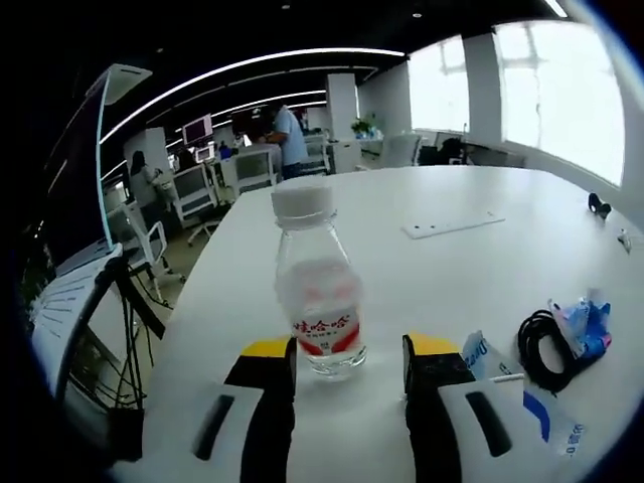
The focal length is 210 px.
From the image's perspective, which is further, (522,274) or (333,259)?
(522,274)

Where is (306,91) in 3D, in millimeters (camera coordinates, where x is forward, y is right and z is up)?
(4543, -980, 4228)

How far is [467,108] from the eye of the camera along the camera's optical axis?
2291 millimetres

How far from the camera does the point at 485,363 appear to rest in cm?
16.1

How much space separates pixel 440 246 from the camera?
0.36 metres

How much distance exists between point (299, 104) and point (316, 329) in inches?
243.53

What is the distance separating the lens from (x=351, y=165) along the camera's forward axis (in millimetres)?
2884

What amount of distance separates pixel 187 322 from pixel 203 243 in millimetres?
2416

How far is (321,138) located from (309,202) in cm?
296.4

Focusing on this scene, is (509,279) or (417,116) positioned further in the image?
(417,116)

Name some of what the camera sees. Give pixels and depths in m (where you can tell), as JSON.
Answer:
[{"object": "white table", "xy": [454, 273], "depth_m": 0.293}, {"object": "coiled black cable", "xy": [541, 347]}, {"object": "upright water bottle", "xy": [316, 283]}]

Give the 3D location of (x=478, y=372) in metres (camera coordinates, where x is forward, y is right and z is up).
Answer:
(0.146, 0.129, -0.118)

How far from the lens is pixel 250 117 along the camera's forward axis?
7.891ft

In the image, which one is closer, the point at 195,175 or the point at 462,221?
the point at 462,221

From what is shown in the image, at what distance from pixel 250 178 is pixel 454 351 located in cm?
244.2

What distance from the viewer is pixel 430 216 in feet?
1.50

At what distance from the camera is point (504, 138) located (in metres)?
1.85

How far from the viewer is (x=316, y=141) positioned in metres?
2.69
